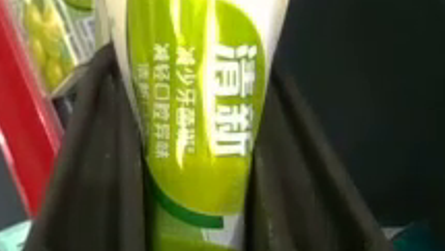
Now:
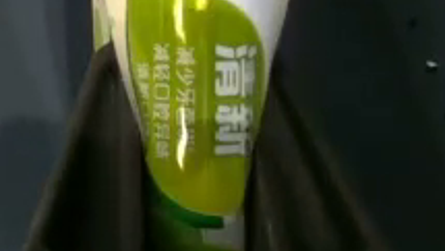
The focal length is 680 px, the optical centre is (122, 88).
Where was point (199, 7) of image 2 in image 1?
moved
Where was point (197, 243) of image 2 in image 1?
moved
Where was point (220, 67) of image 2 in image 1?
moved
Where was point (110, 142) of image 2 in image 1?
on the gripper
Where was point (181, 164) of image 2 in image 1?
moved
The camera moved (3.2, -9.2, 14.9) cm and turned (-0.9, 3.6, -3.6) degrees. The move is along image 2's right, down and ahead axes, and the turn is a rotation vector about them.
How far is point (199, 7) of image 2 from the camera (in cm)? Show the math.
Same point in image 1: it moved, so can't triangulate
Estimated depth ≈ 8.1 cm
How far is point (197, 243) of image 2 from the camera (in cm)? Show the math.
Same point in image 1: it moved, so can't triangulate
Estimated depth ≈ 9.0 cm
